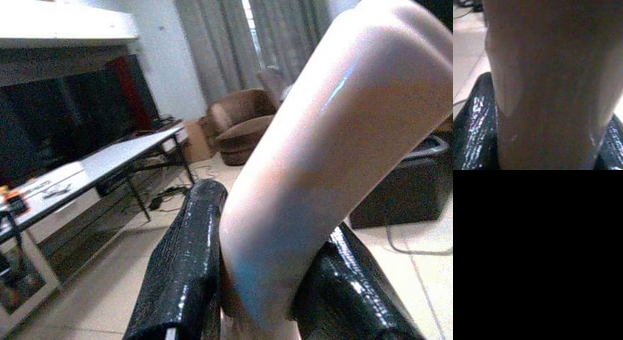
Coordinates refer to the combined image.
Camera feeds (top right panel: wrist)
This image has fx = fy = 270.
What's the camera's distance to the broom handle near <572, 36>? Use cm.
That's 5.0 cm.

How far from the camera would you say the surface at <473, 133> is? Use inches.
2.3 in, roughly.

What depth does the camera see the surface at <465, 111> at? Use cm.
Roughly 6.6 cm from the viewpoint.

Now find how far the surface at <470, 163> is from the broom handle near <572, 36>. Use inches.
Roughly 1.3 in in a straight line.

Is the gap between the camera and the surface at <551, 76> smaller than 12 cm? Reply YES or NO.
YES

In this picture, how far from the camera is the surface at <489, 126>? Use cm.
Somewhere near 6.2 cm.

